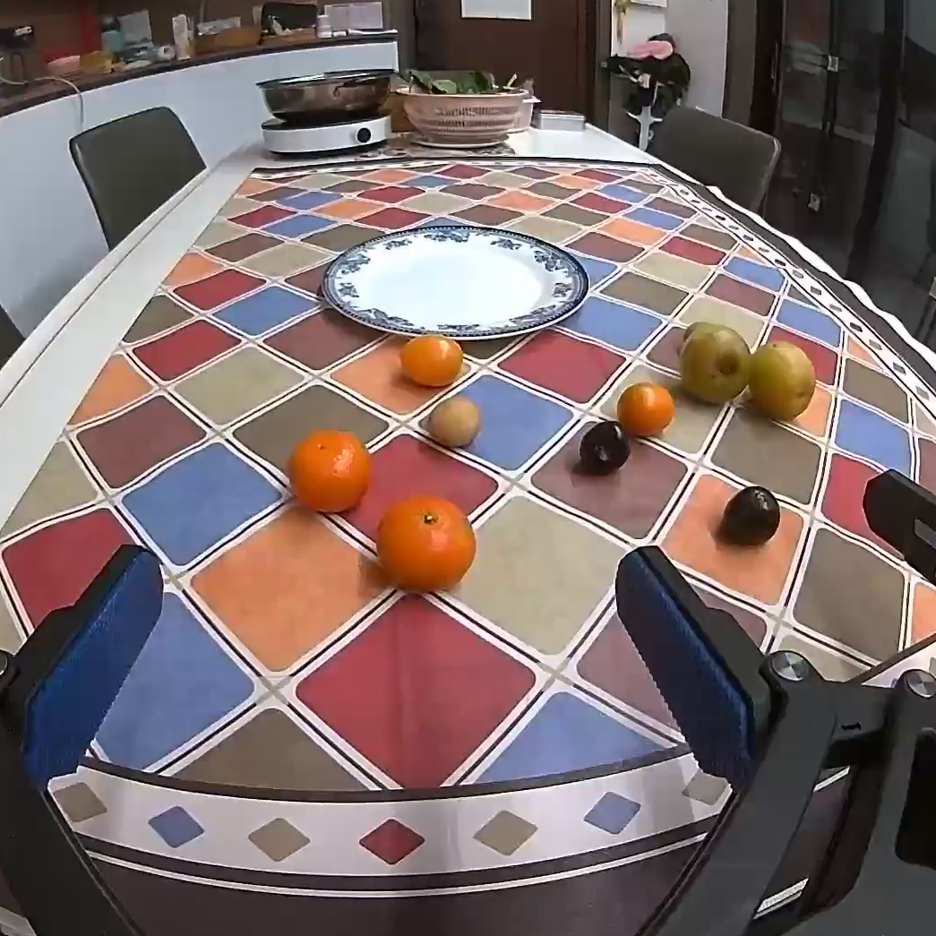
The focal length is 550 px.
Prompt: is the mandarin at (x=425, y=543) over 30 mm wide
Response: yep

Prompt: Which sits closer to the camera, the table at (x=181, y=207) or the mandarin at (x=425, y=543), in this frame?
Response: the mandarin

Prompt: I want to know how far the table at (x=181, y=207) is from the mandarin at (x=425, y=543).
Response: about 702 mm

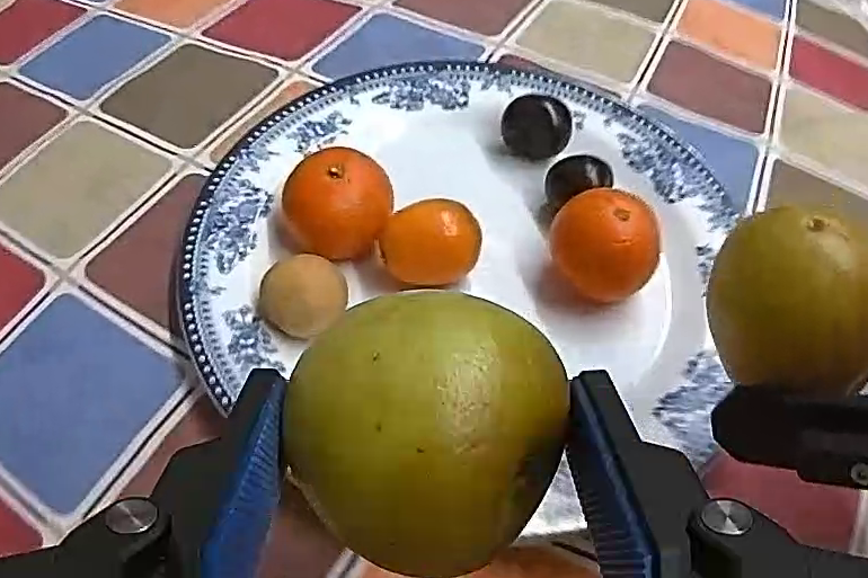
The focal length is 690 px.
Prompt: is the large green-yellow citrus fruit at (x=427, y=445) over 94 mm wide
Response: nope

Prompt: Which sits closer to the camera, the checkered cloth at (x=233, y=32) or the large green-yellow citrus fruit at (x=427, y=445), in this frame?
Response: the large green-yellow citrus fruit

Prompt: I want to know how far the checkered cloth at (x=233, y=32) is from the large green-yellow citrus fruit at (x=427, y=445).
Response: about 316 mm

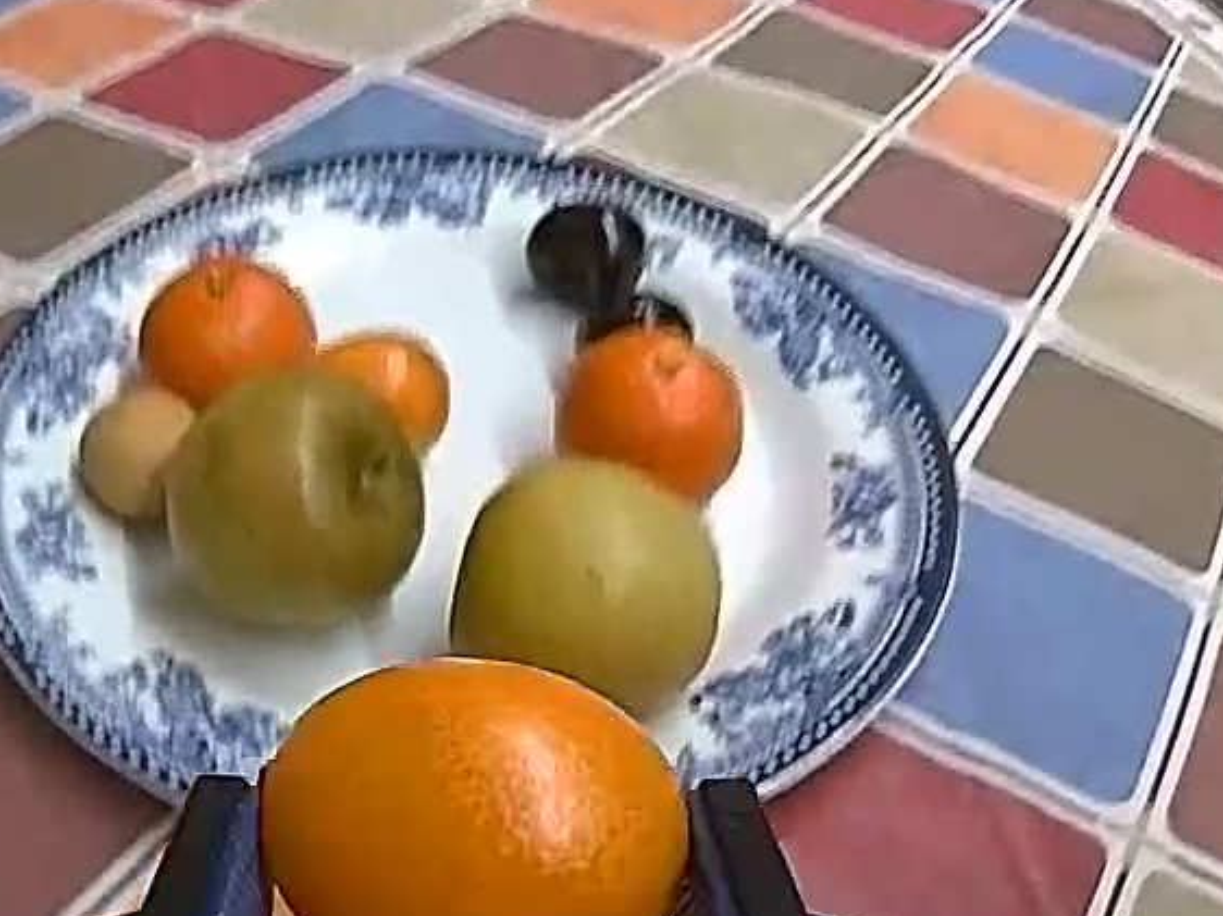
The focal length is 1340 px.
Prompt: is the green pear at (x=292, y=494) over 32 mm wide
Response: yep

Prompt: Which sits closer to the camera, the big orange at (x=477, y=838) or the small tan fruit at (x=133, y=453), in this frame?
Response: the big orange

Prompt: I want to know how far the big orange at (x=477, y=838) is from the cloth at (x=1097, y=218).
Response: about 378 mm

